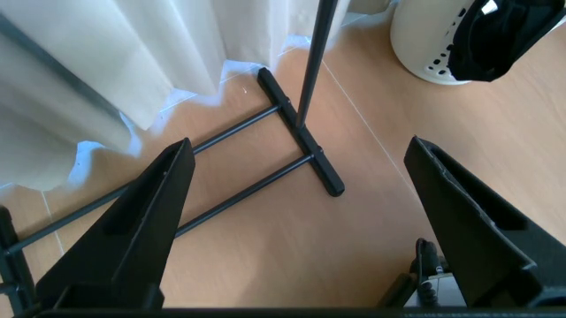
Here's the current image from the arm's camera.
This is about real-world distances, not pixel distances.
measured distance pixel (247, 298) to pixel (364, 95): 24.2 inches
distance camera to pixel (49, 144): 24.7 inches
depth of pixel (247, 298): 26.4 inches
